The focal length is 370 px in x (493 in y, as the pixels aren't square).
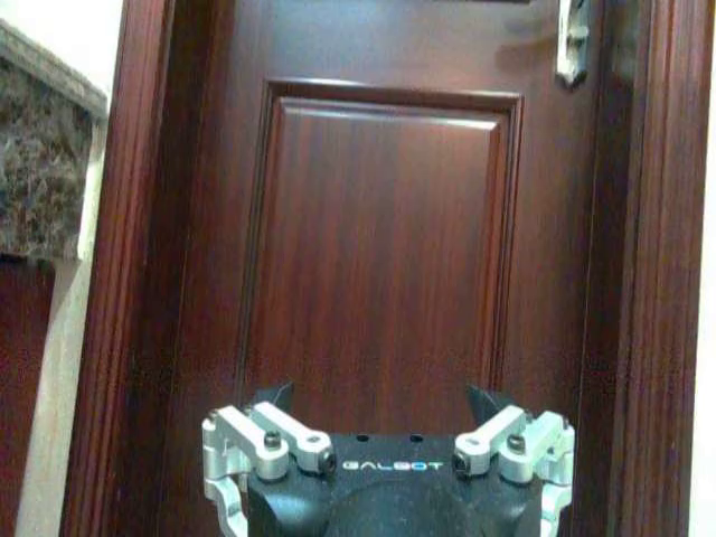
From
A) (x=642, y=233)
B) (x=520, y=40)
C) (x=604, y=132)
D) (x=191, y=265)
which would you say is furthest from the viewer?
(x=191, y=265)

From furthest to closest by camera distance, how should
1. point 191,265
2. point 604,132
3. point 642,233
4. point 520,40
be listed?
point 191,265
point 520,40
point 604,132
point 642,233

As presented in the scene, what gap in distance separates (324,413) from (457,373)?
22.0 centimetres

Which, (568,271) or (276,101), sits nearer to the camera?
(568,271)

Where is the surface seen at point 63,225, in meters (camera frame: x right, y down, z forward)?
(-0.443, -0.050, 0.516)

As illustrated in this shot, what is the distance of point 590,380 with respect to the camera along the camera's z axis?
505 millimetres

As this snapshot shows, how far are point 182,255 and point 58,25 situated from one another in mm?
326

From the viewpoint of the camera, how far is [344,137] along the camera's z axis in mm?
616

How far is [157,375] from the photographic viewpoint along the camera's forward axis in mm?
586

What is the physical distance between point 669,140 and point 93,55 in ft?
2.681

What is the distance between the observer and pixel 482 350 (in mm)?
561

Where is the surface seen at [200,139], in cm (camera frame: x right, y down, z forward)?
(-29.8, -17.8, 64.3)

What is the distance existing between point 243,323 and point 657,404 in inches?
23.18

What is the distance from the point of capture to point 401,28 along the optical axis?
615 millimetres

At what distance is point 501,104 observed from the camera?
583 millimetres

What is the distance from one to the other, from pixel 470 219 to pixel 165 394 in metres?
0.555

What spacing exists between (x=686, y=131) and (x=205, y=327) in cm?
72.3

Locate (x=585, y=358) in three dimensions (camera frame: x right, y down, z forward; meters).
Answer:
(0.320, 0.096, 0.524)

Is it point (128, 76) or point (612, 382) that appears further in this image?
point (128, 76)

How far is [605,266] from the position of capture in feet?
1.629

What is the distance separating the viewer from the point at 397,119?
606 millimetres

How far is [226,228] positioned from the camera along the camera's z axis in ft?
2.067

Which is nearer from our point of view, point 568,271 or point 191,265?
point 568,271
